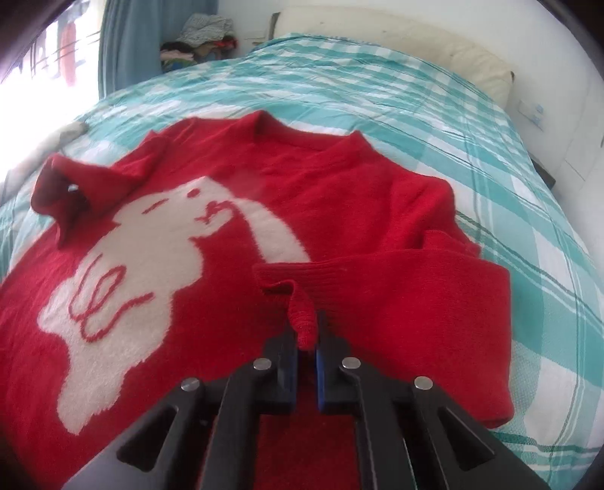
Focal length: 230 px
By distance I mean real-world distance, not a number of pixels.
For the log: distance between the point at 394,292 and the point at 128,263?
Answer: I'd say 6.1 inches.
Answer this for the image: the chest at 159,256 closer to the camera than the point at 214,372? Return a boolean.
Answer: False
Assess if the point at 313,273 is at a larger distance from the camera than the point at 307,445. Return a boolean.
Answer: True
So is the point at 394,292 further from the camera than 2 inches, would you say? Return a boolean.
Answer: True
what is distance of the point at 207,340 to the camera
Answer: Depth: 3.7 inches.
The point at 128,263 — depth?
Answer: 4.5 inches, roughly.
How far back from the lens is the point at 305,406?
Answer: I'd estimate 3.2 inches.
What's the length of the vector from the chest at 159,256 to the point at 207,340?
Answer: About 2.5 inches.
